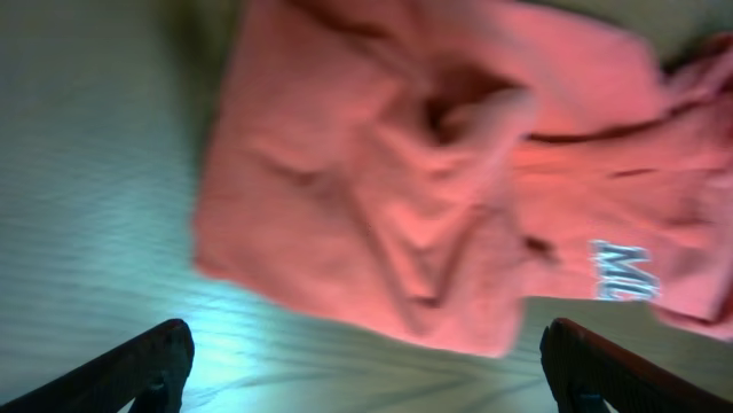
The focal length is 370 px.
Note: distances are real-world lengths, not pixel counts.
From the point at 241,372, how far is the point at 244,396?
0.018 metres

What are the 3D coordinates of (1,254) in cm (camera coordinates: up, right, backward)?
(-2.0, -15.7, -15.7)

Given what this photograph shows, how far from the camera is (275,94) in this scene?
16.1cm

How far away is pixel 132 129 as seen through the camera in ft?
0.529

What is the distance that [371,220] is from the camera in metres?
0.183

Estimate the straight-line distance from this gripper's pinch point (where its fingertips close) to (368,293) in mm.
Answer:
90

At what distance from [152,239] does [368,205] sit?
0.104m

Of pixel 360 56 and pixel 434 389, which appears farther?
pixel 434 389

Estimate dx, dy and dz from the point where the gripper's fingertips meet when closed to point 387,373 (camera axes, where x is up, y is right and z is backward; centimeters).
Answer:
(-8.0, 1.3, -15.8)

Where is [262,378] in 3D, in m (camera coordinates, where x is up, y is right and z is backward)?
(-0.102, -0.063, -0.220)

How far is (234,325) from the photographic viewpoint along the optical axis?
20.4 cm

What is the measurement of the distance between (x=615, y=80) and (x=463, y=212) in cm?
13.5

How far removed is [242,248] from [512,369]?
24.5 centimetres

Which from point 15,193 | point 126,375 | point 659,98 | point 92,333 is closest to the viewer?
point 126,375

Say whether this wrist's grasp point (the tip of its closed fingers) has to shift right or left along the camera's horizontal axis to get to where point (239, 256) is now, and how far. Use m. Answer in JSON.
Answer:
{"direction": "left", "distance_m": 0.059}

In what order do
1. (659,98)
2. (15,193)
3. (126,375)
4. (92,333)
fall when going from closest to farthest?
(126,375) < (15,193) < (92,333) < (659,98)

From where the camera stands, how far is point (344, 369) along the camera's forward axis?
0.239 meters

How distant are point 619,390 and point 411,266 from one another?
12.8cm

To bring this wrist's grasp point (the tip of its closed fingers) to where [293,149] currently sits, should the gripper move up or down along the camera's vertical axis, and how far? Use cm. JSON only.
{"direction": "up", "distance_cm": 5.9}

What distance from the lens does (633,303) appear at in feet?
1.101

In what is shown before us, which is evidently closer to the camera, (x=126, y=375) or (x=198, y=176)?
(x=126, y=375)

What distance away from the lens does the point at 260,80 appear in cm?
16.0

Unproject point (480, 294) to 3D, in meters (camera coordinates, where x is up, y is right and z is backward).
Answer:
(-0.048, 0.061, -0.203)

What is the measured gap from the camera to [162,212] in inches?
6.89

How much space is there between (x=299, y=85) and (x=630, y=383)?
15.1 centimetres

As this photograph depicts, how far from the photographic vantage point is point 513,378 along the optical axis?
0.304 meters

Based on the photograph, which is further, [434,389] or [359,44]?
[434,389]
